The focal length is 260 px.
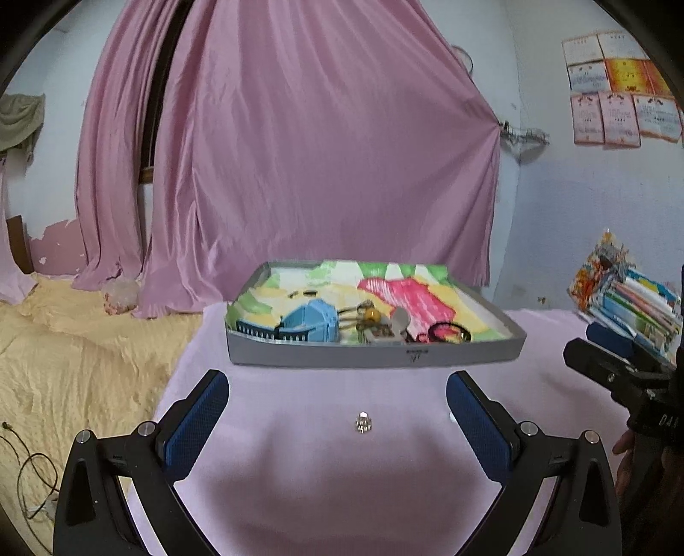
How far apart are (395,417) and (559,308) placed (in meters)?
1.247

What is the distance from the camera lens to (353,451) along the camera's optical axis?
164 mm

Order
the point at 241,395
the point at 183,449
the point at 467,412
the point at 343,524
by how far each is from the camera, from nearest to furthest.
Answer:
the point at 183,449 < the point at 467,412 < the point at 343,524 < the point at 241,395

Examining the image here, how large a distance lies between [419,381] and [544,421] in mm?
146

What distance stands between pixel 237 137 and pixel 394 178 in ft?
2.150

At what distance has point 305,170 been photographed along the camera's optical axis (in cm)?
92.9

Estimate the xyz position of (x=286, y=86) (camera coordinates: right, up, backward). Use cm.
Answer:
(-21.1, 85.9, -79.7)

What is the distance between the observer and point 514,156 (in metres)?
1.081

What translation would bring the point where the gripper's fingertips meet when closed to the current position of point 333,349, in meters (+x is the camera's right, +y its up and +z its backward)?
(-0.004, -0.010, -0.101)

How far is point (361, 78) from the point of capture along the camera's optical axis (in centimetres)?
81.8

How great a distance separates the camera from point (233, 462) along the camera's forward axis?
0.460ft

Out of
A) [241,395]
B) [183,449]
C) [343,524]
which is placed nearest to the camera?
[183,449]

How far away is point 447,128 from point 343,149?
0.500 meters

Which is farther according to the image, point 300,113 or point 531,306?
point 531,306

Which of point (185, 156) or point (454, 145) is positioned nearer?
point (185, 156)

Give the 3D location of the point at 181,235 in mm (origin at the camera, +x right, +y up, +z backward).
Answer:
(-566, 226, -811)

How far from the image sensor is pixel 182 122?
29.43 inches

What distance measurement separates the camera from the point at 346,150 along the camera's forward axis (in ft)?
3.065

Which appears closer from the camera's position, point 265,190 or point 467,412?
point 467,412

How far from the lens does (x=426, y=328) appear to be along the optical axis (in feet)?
1.097

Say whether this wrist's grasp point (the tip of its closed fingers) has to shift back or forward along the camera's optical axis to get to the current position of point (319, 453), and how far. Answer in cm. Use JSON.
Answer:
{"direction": "forward", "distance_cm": 2.8}

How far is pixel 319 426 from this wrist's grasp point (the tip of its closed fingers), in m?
0.082

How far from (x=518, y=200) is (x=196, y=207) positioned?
62.72 inches

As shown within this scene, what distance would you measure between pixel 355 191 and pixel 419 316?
0.776 m

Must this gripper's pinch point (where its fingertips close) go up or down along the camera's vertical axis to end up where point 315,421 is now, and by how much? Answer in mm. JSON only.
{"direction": "down", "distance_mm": 60}

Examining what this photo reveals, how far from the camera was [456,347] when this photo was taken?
245mm

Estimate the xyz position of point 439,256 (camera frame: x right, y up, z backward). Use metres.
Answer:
(0.451, 0.187, -1.105)
